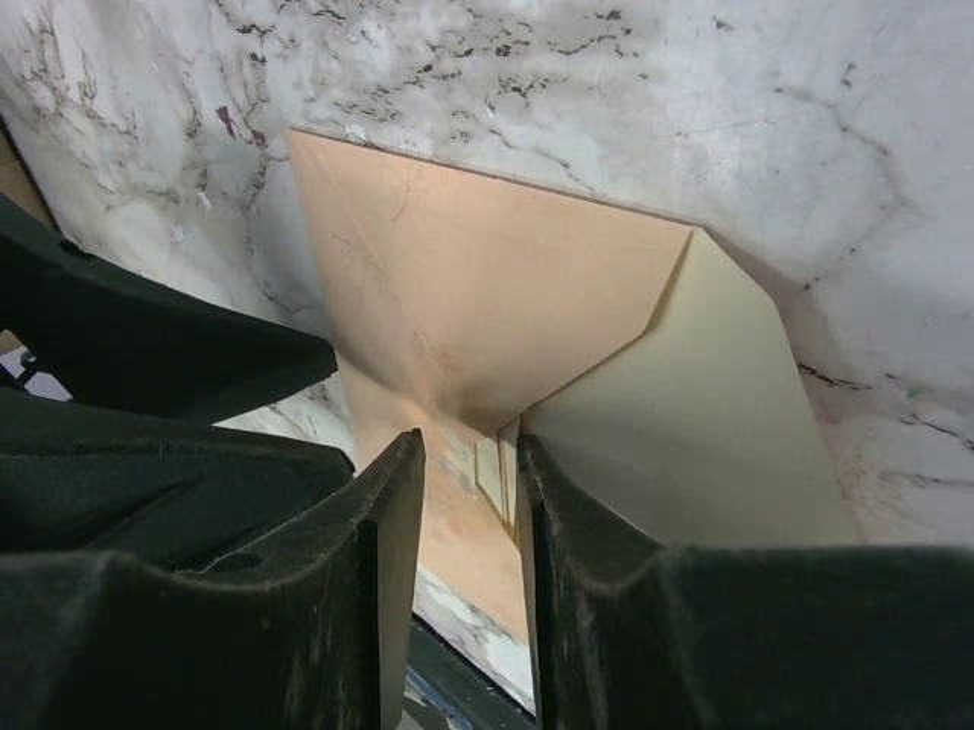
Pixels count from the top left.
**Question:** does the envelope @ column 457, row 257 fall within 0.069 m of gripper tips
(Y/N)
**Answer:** Y

